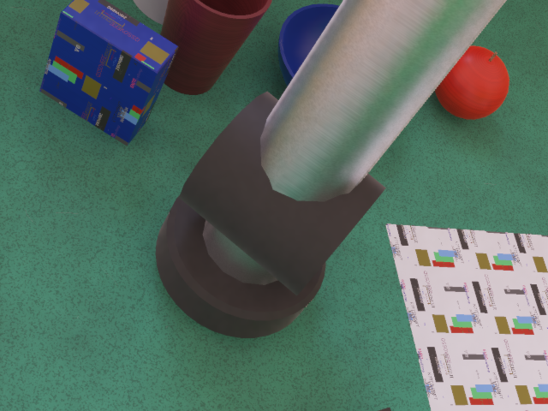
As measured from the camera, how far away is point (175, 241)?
1.960ft

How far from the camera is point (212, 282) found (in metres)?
0.59

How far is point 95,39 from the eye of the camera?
606mm

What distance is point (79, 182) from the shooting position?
637mm

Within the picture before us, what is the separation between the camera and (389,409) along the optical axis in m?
0.62

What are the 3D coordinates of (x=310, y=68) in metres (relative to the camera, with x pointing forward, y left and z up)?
(0.495, -0.019, 0.074)

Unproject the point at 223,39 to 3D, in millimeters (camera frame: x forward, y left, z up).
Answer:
(657, 36, 118)

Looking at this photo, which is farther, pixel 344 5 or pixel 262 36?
pixel 262 36

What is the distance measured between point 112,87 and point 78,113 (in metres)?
0.05

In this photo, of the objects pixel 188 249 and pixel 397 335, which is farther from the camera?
pixel 397 335

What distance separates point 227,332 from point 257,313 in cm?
2.9

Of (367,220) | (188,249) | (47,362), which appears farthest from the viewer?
(367,220)

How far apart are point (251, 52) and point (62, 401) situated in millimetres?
343

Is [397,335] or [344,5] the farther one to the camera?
[397,335]

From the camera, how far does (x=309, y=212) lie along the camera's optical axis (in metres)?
0.53

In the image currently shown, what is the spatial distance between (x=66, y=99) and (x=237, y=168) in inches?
7.31

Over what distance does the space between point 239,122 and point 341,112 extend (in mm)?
77

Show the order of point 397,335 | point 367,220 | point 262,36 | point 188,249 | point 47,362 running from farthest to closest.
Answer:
point 262,36 > point 367,220 > point 397,335 > point 188,249 > point 47,362

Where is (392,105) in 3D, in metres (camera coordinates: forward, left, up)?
(0.478, -0.061, 0.052)

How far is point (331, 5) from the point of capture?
0.77m

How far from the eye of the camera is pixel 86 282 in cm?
59.8

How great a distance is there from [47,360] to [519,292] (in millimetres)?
375

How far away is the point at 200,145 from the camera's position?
0.69 m
